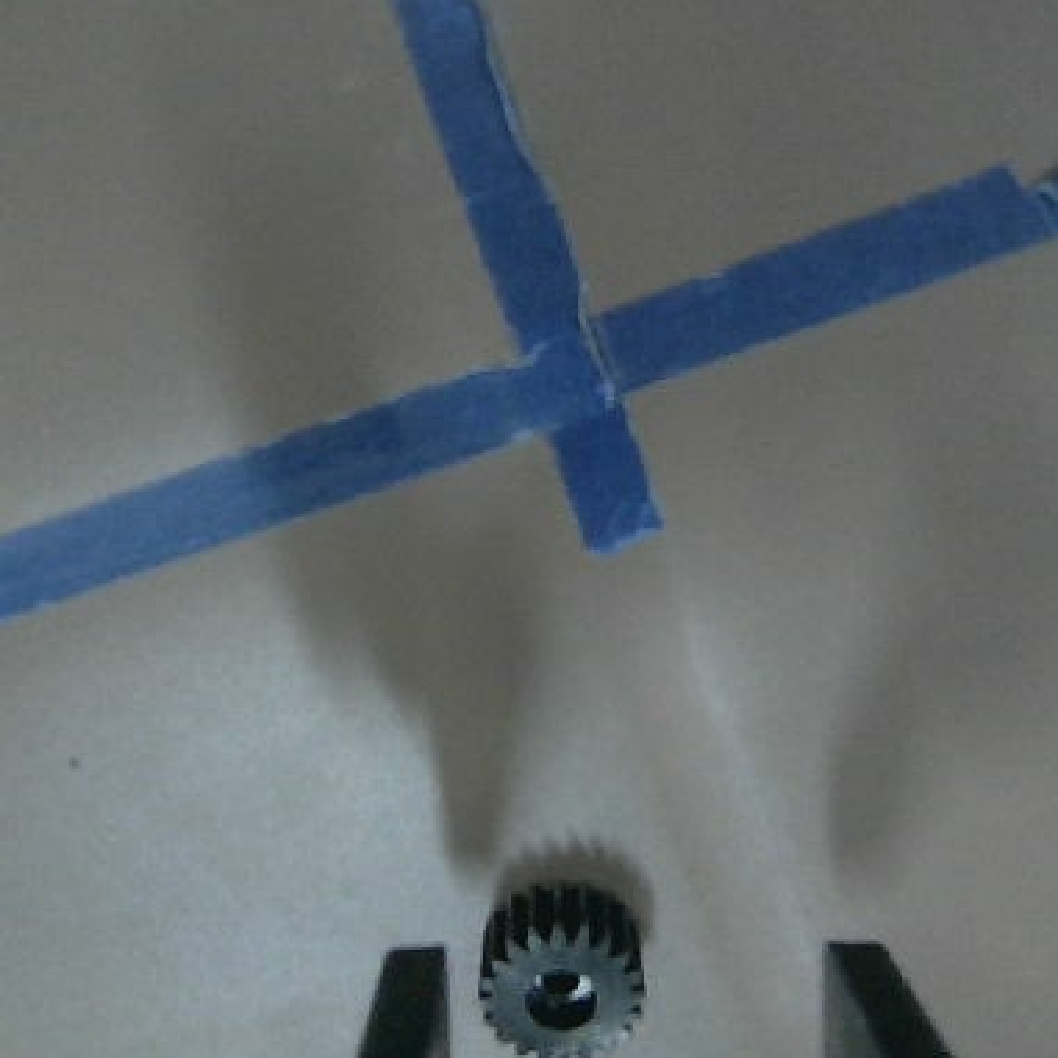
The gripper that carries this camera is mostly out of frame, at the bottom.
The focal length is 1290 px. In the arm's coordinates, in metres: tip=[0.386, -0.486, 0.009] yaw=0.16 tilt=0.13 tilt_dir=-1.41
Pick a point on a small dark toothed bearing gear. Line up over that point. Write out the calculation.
Small dark toothed bearing gear: pixel (562, 984)
Going straight down, the gripper lands at: (630, 988)
Offset right in the picture ≈ -0.009 m
Offset up in the picture ≈ -0.002 m
Picture right, in the arm's axes = (cos(yaw), sin(yaw)) = (cos(0.16), sin(0.16)) = (0.987, 0.159)
Picture up, in the arm's axes = (-sin(yaw), cos(yaw)) = (-0.159, 0.987)
Move = offset right × picture right + offset up × picture up = -0.009 × (0.987, 0.159) + (-0.002) × (-0.159, 0.987) = (-0.009, -0.003) m
Target = tip + move = (0.386, -0.486) + (-0.009, -0.003) = (0.377, -0.489) m
Length of the move = √((-0.009)² + (-0.003)²) = 0.009 m
Lined up already (within 0.02 m)? 0.009 < 0.02, so yes
